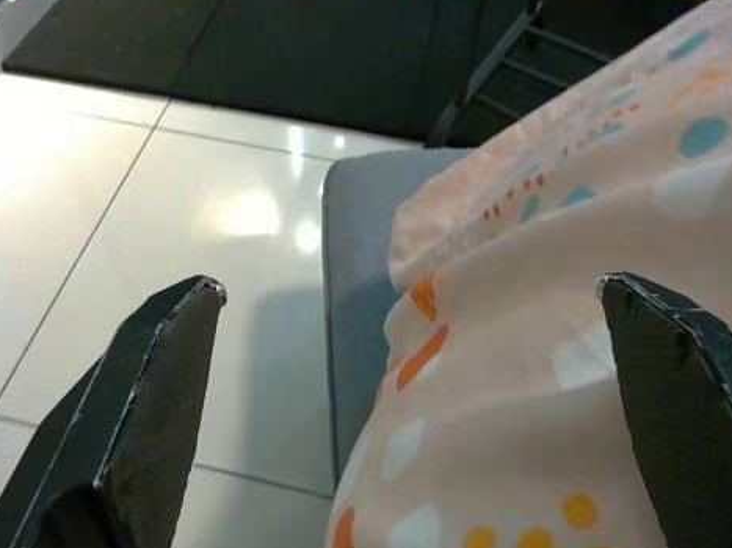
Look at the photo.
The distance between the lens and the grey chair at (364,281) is 60 cm.
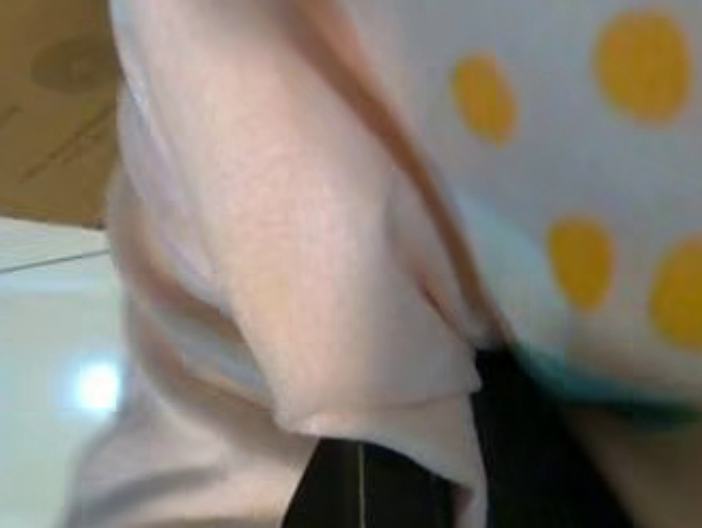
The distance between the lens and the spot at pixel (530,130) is 7 cm.
